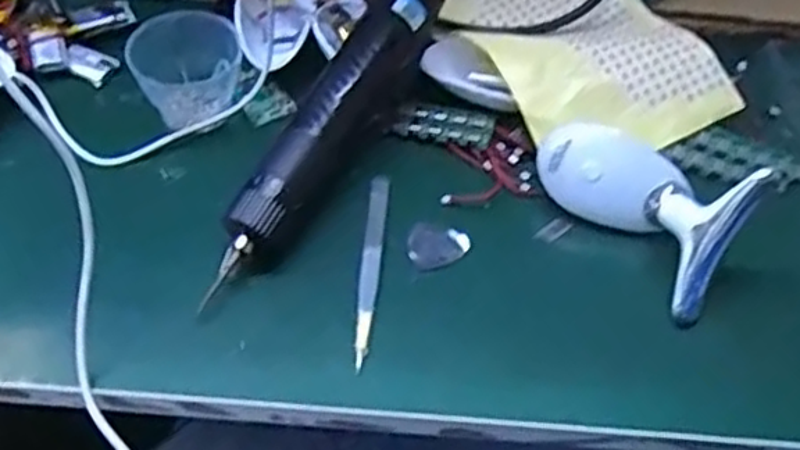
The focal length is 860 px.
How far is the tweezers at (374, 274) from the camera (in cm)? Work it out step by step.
Edge pixels: (381, 174), (358, 373)
Real size parallel to the image plane ≈ 10.6 cm
Size in pixels = √((381 - 358)² + (373 - 174)²) = 200 px
Depth = focal length · real size / size in pixels = 860 · 10.6 / 200 = 45.6 cm
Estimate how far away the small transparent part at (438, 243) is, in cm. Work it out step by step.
Edge pixels: (406, 246), (471, 246)
Real size parallel to the image plane ≈ 3.5 cm
Size in pixels = 471 - 406 = 65 px
Depth = focal length · real size / size in pixels = 860 · 3.5 / 65 = 46.3 cm
